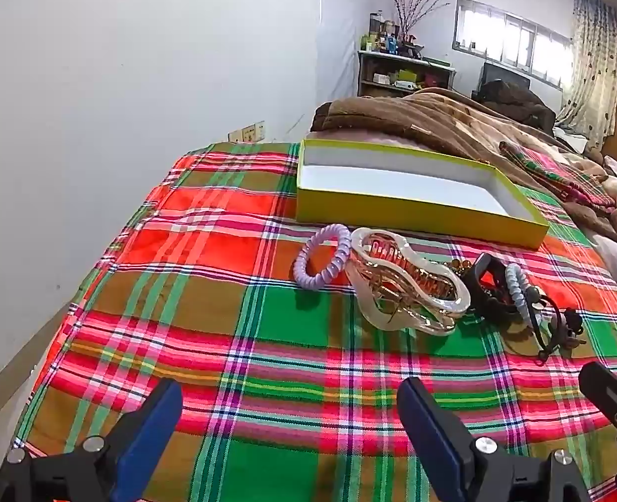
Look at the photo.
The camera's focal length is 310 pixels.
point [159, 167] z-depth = 0.925 m.
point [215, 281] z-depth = 0.208 m.
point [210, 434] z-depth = 0.124 m.
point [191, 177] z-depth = 0.345 m.
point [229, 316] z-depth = 0.187 m.
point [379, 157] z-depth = 0.383 m.
